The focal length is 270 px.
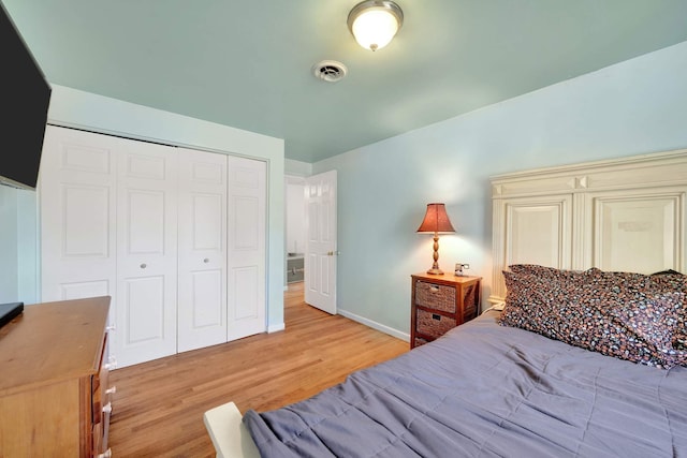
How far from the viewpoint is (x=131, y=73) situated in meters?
1.91

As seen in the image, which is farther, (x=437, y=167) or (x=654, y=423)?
(x=437, y=167)

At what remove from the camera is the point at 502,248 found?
7.09ft

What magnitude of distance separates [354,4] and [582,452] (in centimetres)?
184

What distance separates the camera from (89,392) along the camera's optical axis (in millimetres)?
896

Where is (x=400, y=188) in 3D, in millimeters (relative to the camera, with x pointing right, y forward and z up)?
(654, 3102, 465)

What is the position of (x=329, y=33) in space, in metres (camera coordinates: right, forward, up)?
(-0.08, 1.51, 1.08)

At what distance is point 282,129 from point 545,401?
2.93m

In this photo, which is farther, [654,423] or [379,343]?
[379,343]

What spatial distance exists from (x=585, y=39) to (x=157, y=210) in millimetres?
3382

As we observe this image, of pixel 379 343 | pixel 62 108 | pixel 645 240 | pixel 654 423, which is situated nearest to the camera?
pixel 654 423

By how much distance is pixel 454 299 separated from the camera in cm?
220

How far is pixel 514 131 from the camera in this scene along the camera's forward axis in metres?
2.21

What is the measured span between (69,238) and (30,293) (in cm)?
45

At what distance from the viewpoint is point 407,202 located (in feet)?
9.96

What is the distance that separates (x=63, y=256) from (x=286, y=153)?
2578 mm

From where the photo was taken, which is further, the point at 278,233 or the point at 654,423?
the point at 278,233

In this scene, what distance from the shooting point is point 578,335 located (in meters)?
1.33

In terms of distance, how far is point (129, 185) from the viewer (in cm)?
240

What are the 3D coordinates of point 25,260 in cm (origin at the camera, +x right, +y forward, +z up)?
(-234, 200, -23)

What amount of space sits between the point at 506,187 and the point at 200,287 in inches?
117

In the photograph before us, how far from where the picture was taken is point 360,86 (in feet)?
6.72

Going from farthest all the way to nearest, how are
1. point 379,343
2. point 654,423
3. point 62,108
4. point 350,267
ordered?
point 350,267 > point 379,343 > point 62,108 > point 654,423
